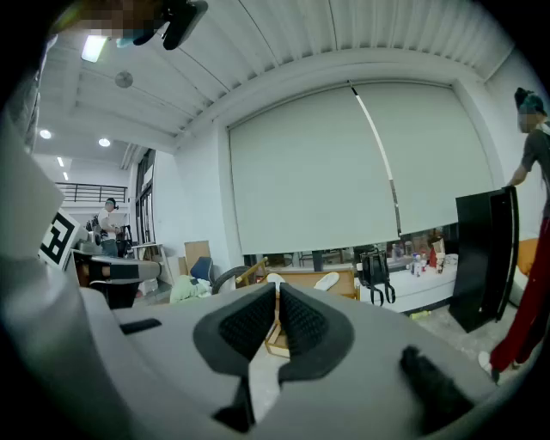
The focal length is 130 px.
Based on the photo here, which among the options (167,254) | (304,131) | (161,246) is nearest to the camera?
(304,131)

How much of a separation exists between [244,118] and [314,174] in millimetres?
1331

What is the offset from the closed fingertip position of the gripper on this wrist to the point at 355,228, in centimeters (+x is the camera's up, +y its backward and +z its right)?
(-3.6, -100.4, 73.7)

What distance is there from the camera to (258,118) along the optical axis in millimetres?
1487

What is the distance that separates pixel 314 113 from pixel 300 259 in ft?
6.05

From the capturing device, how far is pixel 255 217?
1506 mm

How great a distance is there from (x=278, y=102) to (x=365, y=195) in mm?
1558

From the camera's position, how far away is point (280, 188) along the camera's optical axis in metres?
1.38

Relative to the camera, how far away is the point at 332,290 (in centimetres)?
64.7

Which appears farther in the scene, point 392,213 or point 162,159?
point 162,159

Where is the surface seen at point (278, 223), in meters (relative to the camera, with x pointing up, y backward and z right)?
(-0.046, -1.401, 0.003)

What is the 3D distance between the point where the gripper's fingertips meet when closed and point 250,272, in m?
0.83

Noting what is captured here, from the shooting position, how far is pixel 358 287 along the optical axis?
553 millimetres

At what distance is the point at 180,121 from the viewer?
5.103ft

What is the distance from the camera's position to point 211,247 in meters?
1.53

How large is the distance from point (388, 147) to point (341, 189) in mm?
679

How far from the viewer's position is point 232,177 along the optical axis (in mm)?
1638

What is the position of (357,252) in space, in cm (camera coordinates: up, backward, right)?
(-40.1, -138.2, 96.0)

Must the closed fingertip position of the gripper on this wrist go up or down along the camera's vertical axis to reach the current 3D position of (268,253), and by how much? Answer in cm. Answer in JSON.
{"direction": "down", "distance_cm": 34.0}

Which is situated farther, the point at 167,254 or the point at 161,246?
the point at 167,254

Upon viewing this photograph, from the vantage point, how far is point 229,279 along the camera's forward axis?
1.39 meters

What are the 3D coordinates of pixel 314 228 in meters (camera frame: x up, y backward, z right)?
(-0.094, -1.258, 0.362)

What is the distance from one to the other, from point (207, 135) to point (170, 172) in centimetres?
116.2

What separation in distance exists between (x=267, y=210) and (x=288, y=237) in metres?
0.38

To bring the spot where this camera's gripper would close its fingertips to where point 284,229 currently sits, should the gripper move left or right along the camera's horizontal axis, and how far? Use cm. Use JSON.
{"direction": "right", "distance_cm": 8.4}

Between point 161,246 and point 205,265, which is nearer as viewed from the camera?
point 205,265

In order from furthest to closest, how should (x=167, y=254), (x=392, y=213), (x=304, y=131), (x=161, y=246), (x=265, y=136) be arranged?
(x=167, y=254) → (x=161, y=246) → (x=265, y=136) → (x=304, y=131) → (x=392, y=213)
